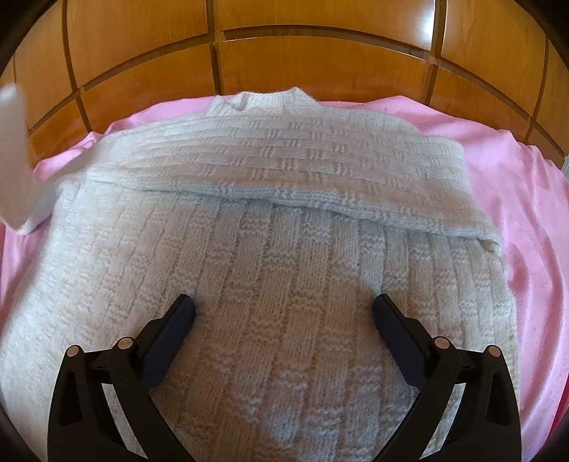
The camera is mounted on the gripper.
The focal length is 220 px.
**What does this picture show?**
A robot gripper's two black fingers are over a pale, ribbed cloth with a folded top, which lies on smooth pink fabric in front of glossy brown panels.

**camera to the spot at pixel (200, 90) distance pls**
0.319 metres

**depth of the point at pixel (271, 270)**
0.111 metres

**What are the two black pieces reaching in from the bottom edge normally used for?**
They are used for gripping and holding objects.

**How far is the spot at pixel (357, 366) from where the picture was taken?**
0.083 metres

